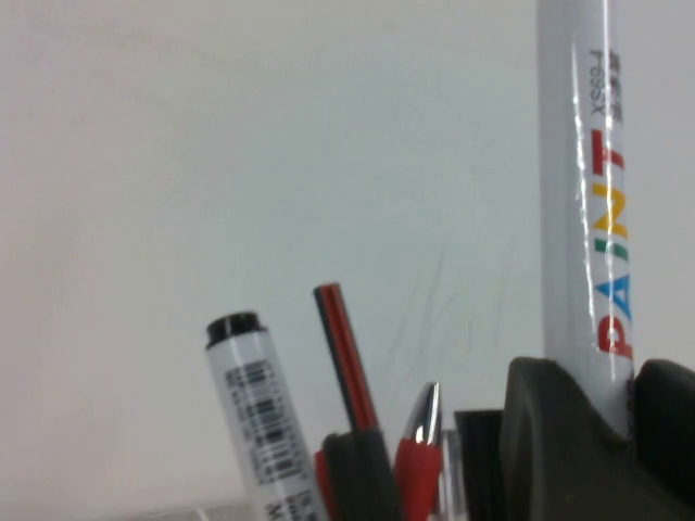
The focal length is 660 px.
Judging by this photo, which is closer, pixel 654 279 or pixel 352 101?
pixel 352 101

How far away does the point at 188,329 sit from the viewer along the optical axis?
12.62 inches

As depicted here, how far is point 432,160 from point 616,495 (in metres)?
0.304

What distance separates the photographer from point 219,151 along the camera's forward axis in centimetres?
30.8

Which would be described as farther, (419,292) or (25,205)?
(419,292)

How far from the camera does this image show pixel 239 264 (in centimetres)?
32.5

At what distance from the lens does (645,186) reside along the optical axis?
0.436m

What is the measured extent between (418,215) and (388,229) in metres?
0.020

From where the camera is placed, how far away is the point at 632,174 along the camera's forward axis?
0.427 metres

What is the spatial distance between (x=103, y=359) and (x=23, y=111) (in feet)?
0.373

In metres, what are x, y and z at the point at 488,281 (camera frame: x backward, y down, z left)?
(-0.399, 0.008, -0.090)

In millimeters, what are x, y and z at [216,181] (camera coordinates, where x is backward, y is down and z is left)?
(-310, -41, 58)

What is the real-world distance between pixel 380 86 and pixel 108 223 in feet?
0.491

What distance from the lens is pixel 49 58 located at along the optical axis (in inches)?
10.51

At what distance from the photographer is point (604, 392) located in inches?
4.27

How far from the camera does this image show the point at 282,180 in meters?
0.325

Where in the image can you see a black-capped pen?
(255, 413)

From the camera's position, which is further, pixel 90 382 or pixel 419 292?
pixel 419 292
